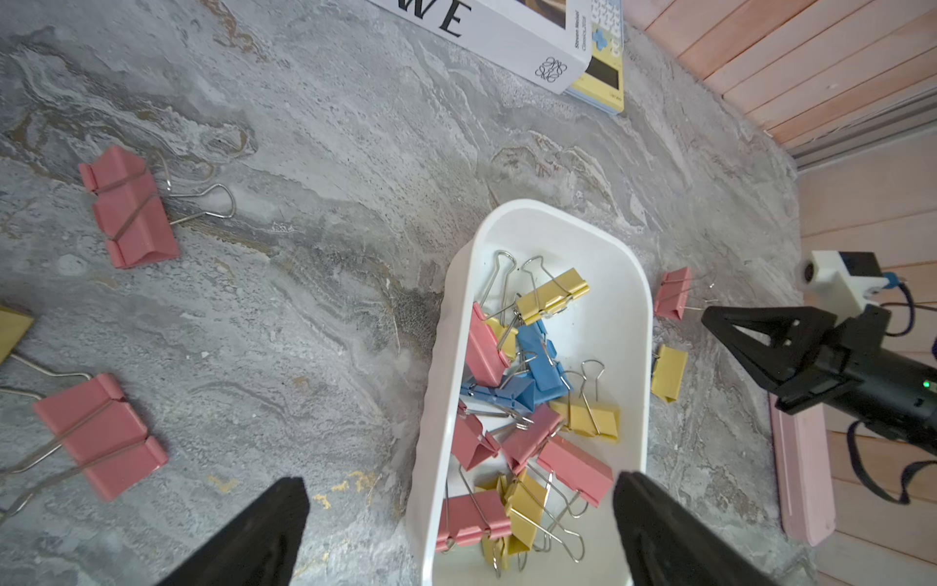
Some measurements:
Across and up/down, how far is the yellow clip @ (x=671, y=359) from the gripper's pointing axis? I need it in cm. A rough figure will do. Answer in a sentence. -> It's 22 centimetres to the right and 12 centimetres down in the gripper's frame.
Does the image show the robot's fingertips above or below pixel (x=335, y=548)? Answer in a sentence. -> In the image, the robot's fingertips are above pixel (x=335, y=548).
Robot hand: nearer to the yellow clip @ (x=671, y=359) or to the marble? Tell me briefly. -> It's the marble.
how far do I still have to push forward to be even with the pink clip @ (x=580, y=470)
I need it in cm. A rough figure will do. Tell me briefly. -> Close to 10 centimetres.
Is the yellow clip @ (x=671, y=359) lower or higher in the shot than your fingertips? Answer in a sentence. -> The yellow clip @ (x=671, y=359) is higher in the shot.
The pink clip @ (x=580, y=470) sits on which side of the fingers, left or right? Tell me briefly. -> It's right for the pink clip @ (x=580, y=470).
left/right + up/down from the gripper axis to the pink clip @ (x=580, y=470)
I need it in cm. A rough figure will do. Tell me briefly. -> It's 9 centimetres to the right and 13 centimetres down.
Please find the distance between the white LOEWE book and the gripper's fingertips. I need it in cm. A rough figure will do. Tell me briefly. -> Roughly 30 centimetres.
